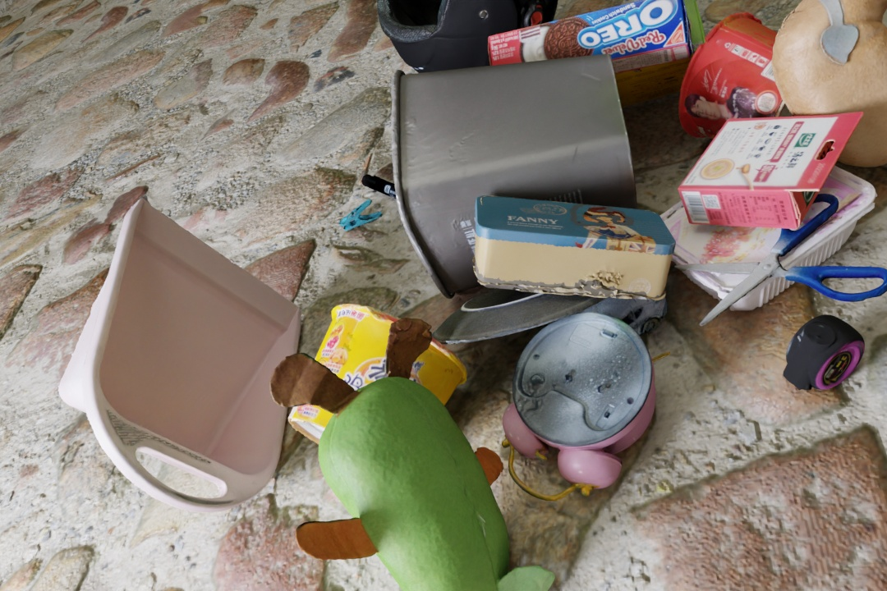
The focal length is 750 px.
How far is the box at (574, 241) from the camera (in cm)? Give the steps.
Opposite edges: (475, 240), (672, 259)
True size ≈ 17.2 cm
Apparent size = √((672 - 475)² + (259 - 240)²) = 198 px
Distance = focal length × true size / apparent size = 750 × 17.2 / 198 = 65.2 cm
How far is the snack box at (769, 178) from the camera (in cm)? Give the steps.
Opposite edges: (689, 221), (862, 114)
True size ≈ 17.8 cm
Apparent size = √((862 - 689)² + (221 - 114)²) = 203 px
Distance = focal length × true size / apparent size = 750 × 17.8 / 203 = 65.8 cm
